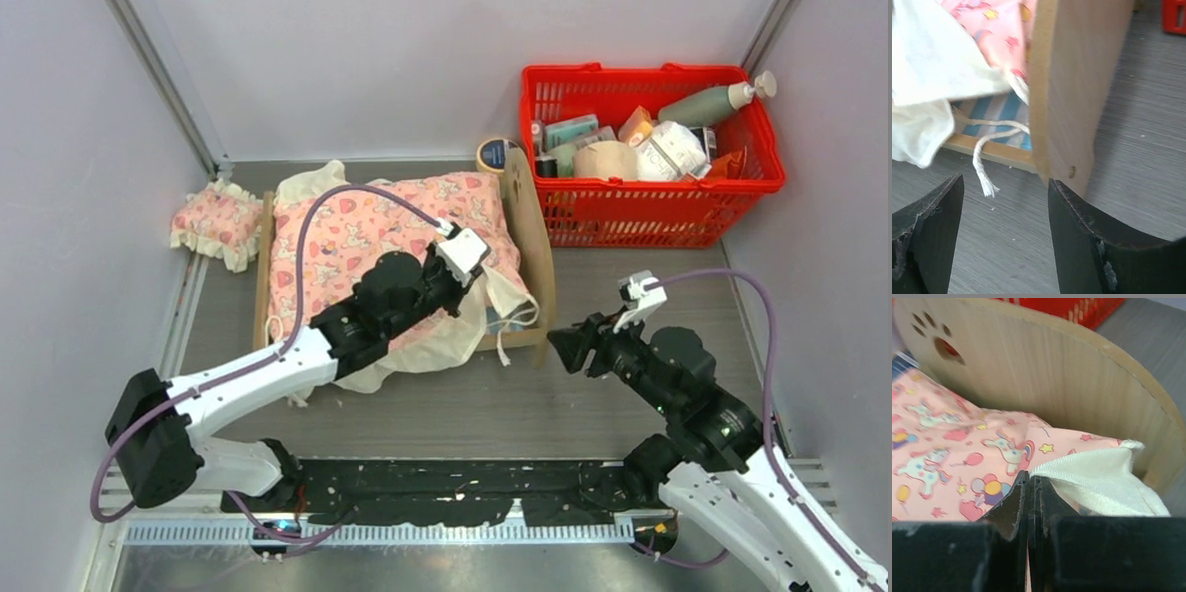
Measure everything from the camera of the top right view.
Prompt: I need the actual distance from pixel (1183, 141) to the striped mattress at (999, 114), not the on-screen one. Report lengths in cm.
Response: Around 21.8 cm, point to point.

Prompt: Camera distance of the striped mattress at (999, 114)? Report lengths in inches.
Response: The striped mattress at (999, 114) sits about 12.4 in away.

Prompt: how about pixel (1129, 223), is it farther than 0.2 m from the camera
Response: yes

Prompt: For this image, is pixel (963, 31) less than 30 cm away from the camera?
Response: yes

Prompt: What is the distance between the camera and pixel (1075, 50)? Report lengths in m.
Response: 0.194 m from the camera.

